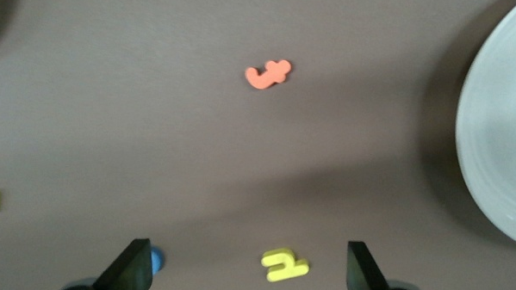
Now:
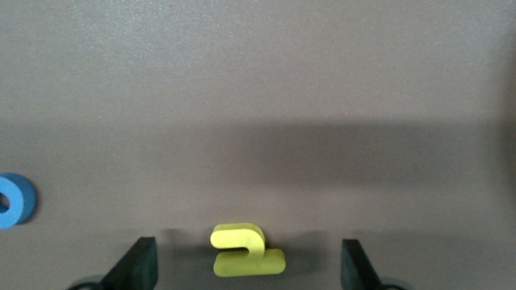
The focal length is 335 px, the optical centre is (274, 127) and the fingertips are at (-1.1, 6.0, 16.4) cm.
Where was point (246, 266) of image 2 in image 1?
[285, 273]
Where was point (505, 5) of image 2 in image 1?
[406, 94]
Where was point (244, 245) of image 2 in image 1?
[282, 261]
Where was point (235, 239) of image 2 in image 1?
[276, 259]
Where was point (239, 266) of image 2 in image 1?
[281, 274]
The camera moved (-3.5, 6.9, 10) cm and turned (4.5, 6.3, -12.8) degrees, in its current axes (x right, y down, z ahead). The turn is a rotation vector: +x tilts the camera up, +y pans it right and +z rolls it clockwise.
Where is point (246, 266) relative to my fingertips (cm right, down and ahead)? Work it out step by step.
Match in image 1: (285, 273)
Lens distortion: small
Without the rotation = (285, 273) rotated by (-4.5, -6.3, 12.8) degrees = (211, 301)
Parallax in x = 211 − 246 = -35 px
Pixels from centre = 211 − 274 = -63 px
Depth = (focal length × move right − pixels from centre × move ahead) / parallax = (335 × (-3.5) − (-63) × 10) / (-35) = (-1172.5 − (-630)) / (-35) = -542.5 / (-35) = 15.5 cm
Right of the camera = (x − centre x) × depth / focal length = (246 − 274) × 15.5 / 335 = -1.3 cm
Down from the camera = (y − centre y) × depth / focal length = (266 − 127) × 15.5 / 335 = 6.4 cm
From the fingertips = (right, down, depth) − fingertips = (-1.3, 6.4, 15.5) − (-1.1, 6.0, 16.4) = (-0.2, 0.4, -0.9) cm
Would closing now pinch that exact spot? yes
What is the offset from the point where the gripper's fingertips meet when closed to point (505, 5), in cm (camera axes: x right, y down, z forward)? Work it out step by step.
Match in image 1: (406, 94)
Lens distortion: small
Without the rotation = (406, 94) rotated by (-4.5, -6.3, 12.8) degrees = (366, 146)
Parallax in y = 146 − 5 = 141 px
Pixels from centre = 146 − 127 = 19 px
Depth = (focal length × move down − pixels from centre × move ahead) / parallax = (335 × 6.9 − 19 × 10) / 141 = (2311.5 − 190) / 141 = 2121.5 / 141 = 15.0 cm
Right of the camera ≈ 10.5 cm
Down from the camera ≈ -5.6 cm
From the fingertips = (right, down, depth) − fingertips = (10.5, -5.6, 15.0) − (-1.1, 6.0, 16.4) = (11.6, -11.6, -1.4) cm
Would closing now pinch that exact spot? no
